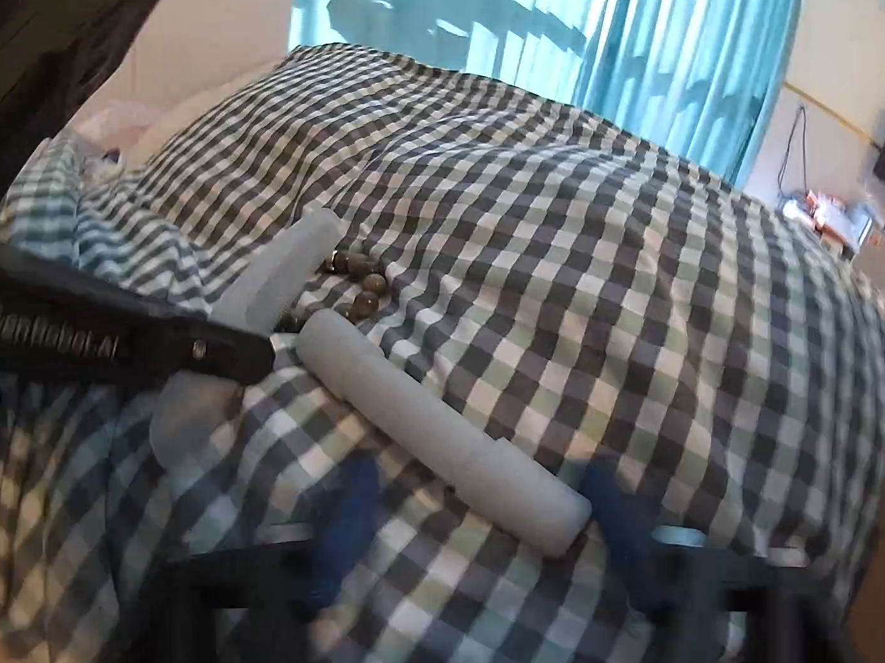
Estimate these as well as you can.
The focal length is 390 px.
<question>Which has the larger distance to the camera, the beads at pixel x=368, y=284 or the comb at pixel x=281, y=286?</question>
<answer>The beads</answer>
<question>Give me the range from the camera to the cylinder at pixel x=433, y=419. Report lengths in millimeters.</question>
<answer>114 mm</answer>
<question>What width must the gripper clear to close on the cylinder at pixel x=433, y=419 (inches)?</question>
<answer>0.7 in</answer>
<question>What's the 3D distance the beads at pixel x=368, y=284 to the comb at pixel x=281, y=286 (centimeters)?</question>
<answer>5.4 cm</answer>
